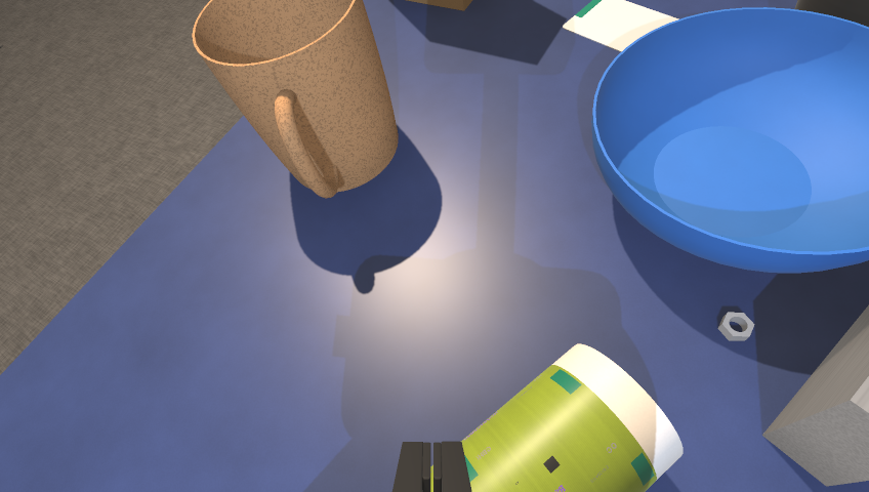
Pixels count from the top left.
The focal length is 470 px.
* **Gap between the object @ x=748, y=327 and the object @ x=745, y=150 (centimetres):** 2.4 cm
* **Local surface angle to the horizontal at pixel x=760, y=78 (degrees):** 46 degrees
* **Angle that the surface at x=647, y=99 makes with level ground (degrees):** 44 degrees
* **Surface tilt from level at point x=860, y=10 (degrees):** 86 degrees
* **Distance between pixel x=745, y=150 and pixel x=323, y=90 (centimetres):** 25.7 cm
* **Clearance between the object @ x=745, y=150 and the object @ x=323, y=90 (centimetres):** 13.0 cm
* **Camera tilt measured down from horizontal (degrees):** 58 degrees
